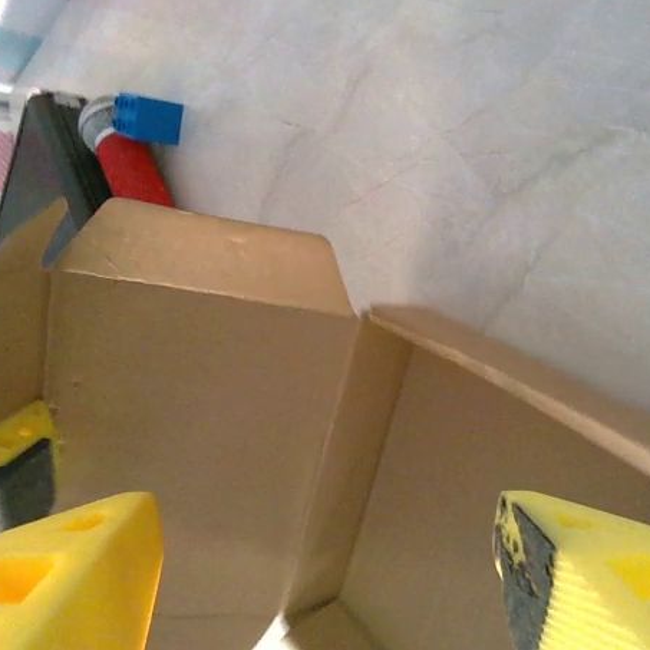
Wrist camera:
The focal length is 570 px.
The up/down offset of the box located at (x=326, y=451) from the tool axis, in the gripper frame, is 11 cm down.
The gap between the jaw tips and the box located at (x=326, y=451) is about 19 cm.
